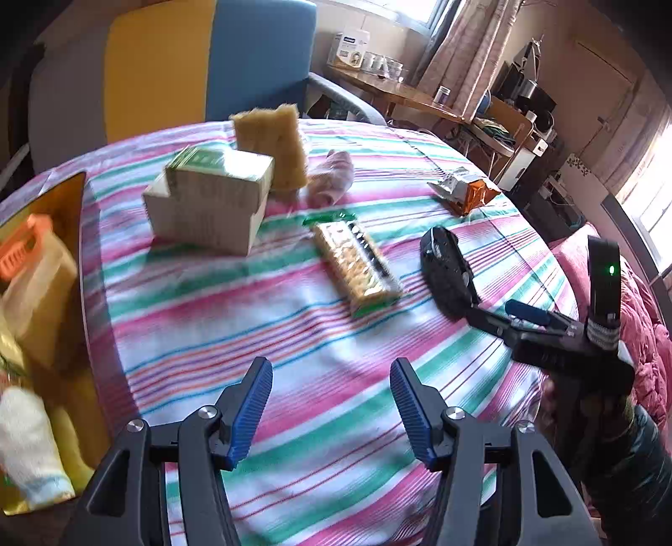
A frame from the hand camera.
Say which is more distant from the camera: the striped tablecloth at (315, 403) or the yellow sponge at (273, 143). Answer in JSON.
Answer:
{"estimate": "yellow sponge"}
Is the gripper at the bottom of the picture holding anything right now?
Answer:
No, its two blue-tipped fingers are open with nothing between them.
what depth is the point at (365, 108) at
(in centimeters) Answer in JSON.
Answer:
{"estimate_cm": 55.6}
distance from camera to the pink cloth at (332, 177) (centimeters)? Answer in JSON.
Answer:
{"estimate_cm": 24.3}
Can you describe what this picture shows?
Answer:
An open gripper faces a table with a striped cloth, holding a box, a sponge-like block, a clear packet and other small items, while a second gripper device reaches in from the right in a lived-in room.
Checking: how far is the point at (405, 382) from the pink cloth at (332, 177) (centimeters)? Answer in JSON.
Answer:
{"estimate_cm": 21.4}
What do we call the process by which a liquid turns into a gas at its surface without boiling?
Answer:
Evaporation
